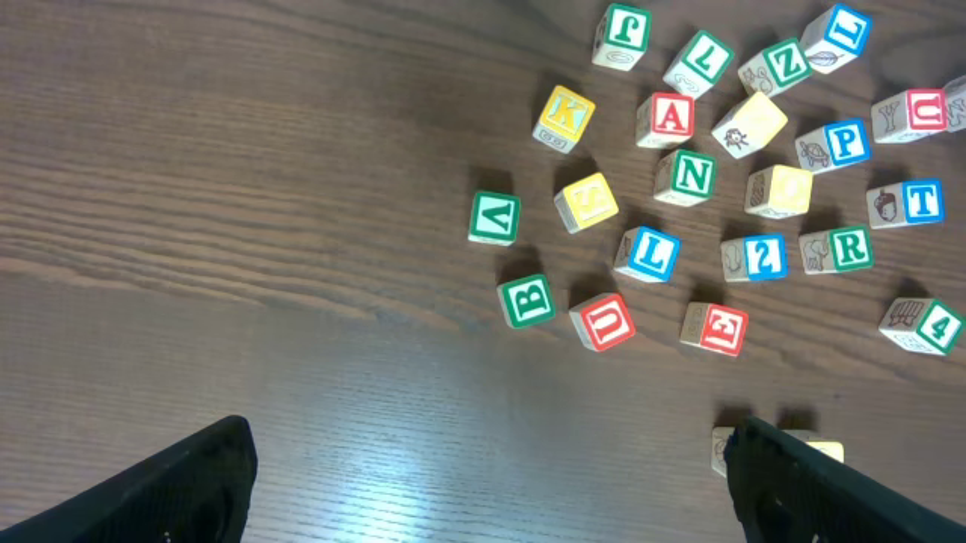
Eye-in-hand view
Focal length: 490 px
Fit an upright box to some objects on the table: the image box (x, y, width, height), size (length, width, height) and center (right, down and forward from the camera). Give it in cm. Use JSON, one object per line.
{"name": "wooden alphabet block", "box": [554, 173, 65, 61], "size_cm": [3.4, 3.0, 3.1], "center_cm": [6.9, -4.6, 34.1]}
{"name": "wooden alphabet block", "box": [533, 86, 63, 68], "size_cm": [3.4, 3.0, 3.0], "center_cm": [5.4, -10.4, 34.3]}
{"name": "wooden alphabet block", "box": [614, 226, 67, 56], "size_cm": [3.4, 3.4, 3.0], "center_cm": [11.2, -1.0, 34.3]}
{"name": "wooden alphabet block", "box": [681, 303, 68, 53], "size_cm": [3.3, 3.1, 3.0], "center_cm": [16.0, 4.0, 34.4]}
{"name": "wooden alphabet block", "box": [654, 149, 63, 58], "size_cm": [3.4, 3.3, 3.0], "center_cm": [14.1, -6.5, 34.8]}
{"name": "wooden alphabet block", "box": [635, 92, 59, 57], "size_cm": [3.6, 3.1, 3.0], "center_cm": [12.7, -10.4, 34.9]}
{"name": "wooden alphabet block", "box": [720, 234, 69, 48], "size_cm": [3.3, 3.1, 3.0], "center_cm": [19.2, -0.9, 34.9]}
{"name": "wooden alphabet block", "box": [744, 164, 70, 55], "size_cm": [3.4, 3.3, 3.0], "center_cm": [21.2, -5.5, 35.2]}
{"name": "wooden alphabet block", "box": [664, 30, 70, 70], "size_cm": [3.4, 3.2, 3.0], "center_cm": [15.3, -14.7, 35.3]}
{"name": "wooden alphabet block", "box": [712, 92, 76, 66], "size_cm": [3.3, 3.3, 3.1], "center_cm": [19.0, -10.5, 35.3]}
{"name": "wooden alphabet block", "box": [798, 225, 76, 50], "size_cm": [3.4, 3.0, 3.0], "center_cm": [25.6, -1.5, 35.4]}
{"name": "wooden alphabet block", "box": [738, 38, 74, 60], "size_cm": [3.4, 3.2, 3.1], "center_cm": [21.2, -14.5, 35.7]}
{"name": "wooden alphabet block", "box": [800, 5, 72, 69], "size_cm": [3.6, 3.4, 3.1], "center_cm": [25.7, -17.1, 36.1]}

